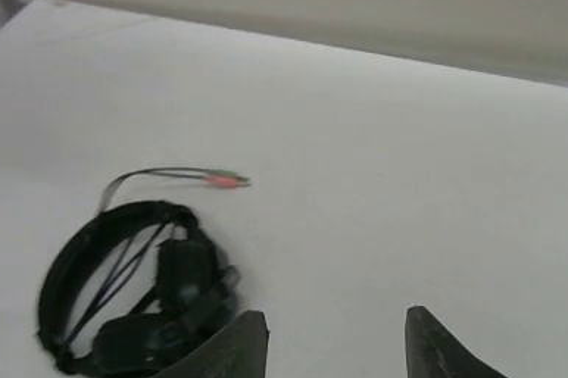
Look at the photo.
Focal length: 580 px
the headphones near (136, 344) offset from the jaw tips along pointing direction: 13.4 cm.
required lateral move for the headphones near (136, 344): Left.
